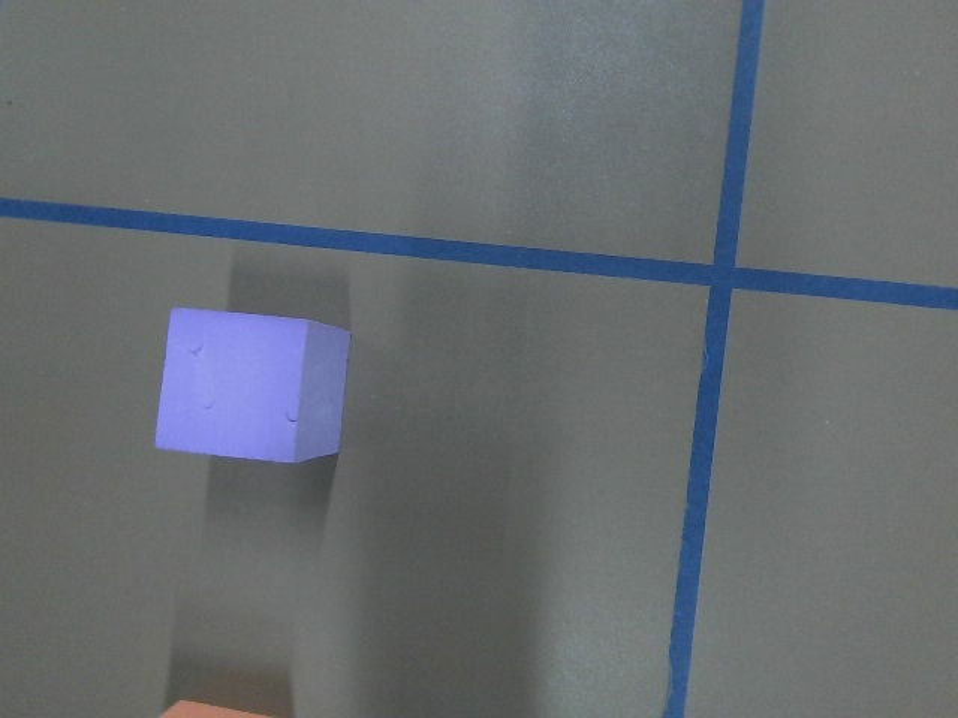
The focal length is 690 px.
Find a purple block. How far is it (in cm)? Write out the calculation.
Position in the image: (255, 382)
Edges: (163, 377), (343, 395)
Span in the image = √((343 - 163)² + (395 - 377)²) = 181 px
Actual span ≈ 8.0 cm
Depth = focal length · actual span / span in the image = 690 · 8.0 / 181 = 30.5 cm
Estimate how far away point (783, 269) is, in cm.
32.5
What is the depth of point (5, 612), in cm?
35.8
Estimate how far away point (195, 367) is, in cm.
29.0
